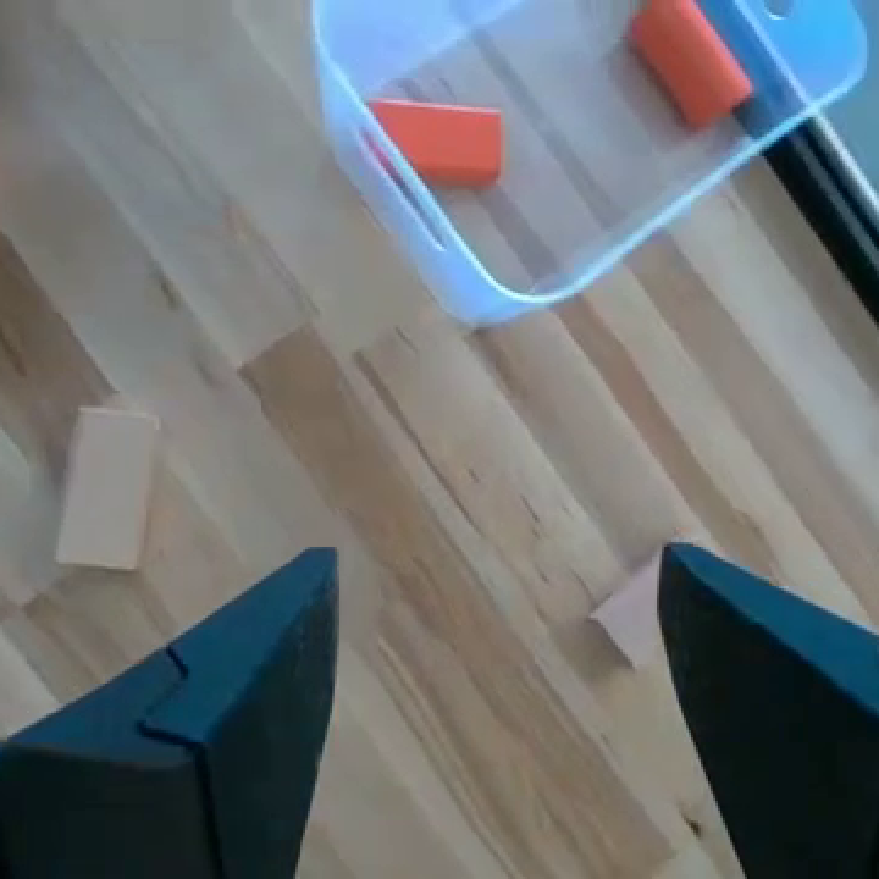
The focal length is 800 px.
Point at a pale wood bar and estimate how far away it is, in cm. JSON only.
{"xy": [108, 484], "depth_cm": 31.6}
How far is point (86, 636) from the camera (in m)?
0.32
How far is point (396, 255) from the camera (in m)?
0.36
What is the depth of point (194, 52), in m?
0.35
